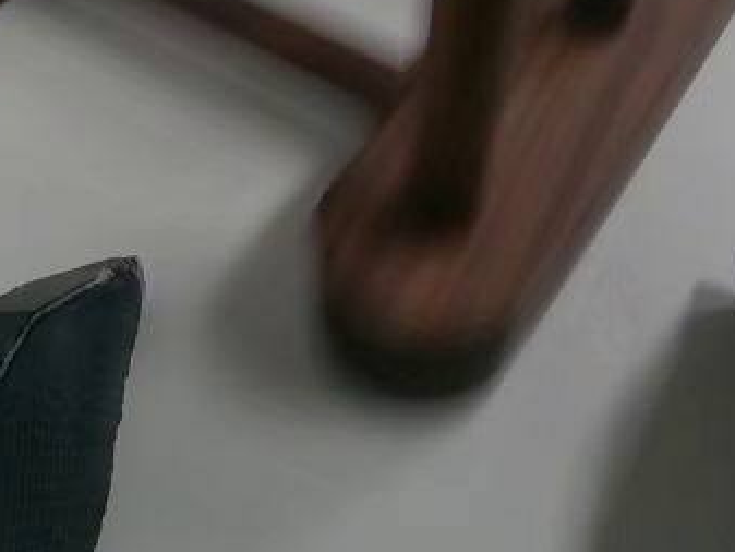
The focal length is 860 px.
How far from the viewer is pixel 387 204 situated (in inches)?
3.83

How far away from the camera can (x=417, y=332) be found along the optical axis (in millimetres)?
90

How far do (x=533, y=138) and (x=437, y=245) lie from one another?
0.061 feet

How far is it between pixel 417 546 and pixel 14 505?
0.040m

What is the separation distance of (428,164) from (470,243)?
11 millimetres

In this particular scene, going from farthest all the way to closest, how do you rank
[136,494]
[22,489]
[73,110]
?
[73,110], [136,494], [22,489]

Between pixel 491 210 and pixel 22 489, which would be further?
pixel 491 210

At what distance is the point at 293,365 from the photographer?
0.328 feet

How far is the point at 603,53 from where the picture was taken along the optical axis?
10.8 cm

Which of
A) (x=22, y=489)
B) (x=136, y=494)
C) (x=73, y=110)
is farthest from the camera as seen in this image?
(x=73, y=110)

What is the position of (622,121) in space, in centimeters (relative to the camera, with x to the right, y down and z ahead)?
(3.1, -1.9, 10.4)

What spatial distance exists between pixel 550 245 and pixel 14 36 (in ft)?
0.291

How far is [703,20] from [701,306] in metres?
0.040

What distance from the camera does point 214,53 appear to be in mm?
128

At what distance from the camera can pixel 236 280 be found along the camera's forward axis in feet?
0.347

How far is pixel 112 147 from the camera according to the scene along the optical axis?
117 mm

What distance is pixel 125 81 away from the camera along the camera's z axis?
124 mm

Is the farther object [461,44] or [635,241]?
[635,241]

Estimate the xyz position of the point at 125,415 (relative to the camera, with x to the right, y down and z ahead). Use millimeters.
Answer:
(-27, 15, 96)

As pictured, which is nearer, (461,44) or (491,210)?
(461,44)

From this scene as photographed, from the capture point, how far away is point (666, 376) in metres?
0.100

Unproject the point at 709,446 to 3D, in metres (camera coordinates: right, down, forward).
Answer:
(0.038, 0.019, 0.096)

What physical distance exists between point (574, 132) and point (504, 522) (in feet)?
0.149
